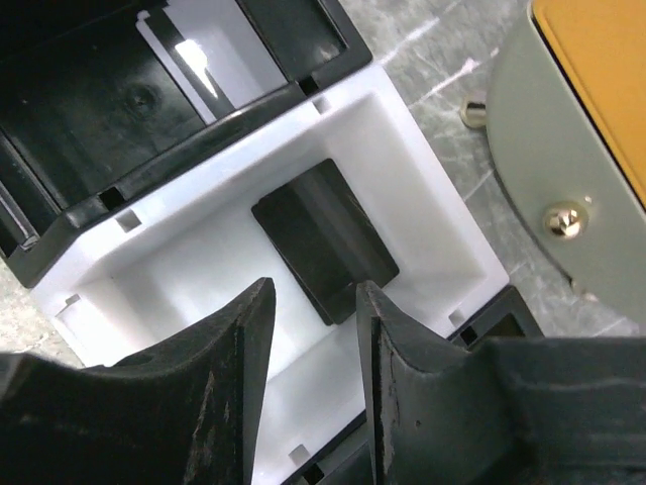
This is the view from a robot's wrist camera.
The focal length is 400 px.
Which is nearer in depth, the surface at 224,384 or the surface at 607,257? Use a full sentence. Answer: Of the surface at 607,257 and the surface at 224,384, the one nearer the lens is the surface at 224,384.
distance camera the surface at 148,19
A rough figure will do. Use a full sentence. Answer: Along the camera's viewing axis, the surface at 148,19 is 22 cm out.
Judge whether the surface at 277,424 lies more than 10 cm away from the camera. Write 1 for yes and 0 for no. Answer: 1
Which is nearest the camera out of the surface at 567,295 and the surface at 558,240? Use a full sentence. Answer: Between the surface at 567,295 and the surface at 558,240, the lens is nearest to the surface at 558,240.
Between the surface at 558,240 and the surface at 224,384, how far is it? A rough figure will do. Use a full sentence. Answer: The estimated distance from the surface at 558,240 to the surface at 224,384 is 24 cm.
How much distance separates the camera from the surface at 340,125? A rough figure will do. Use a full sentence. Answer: The camera's distance to the surface at 340,125 comes out to 20 cm.
